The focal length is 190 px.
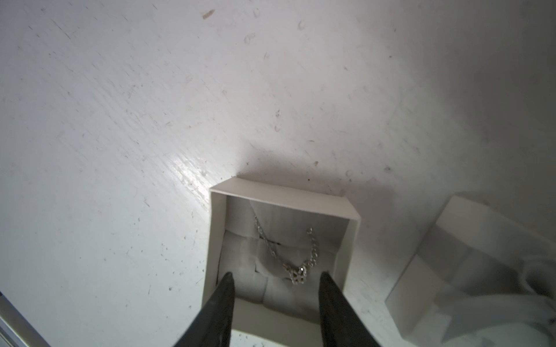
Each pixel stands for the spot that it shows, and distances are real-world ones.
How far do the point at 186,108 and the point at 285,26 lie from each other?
74mm

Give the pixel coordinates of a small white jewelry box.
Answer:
[283,195]

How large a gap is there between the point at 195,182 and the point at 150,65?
0.07 meters

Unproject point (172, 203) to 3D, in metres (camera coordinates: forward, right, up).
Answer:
(0.133, -0.071, -0.020)

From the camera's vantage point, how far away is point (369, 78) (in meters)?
0.11

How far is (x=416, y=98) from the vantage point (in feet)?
0.35

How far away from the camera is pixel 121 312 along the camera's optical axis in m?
0.15

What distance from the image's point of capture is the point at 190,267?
0.454ft

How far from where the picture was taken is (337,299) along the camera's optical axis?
0.249 ft

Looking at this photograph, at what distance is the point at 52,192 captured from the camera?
0.15 m

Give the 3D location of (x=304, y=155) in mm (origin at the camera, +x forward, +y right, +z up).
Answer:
(117, 17, 9)

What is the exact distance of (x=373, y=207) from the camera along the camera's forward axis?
117 mm

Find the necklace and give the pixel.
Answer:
[296,272]

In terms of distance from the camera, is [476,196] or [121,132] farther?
[121,132]

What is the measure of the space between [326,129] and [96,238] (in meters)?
0.18

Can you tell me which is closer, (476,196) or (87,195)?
(476,196)

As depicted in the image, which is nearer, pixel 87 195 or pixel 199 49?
pixel 199 49

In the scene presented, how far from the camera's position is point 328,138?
0.11 meters

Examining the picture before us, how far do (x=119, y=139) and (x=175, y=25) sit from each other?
0.08 metres
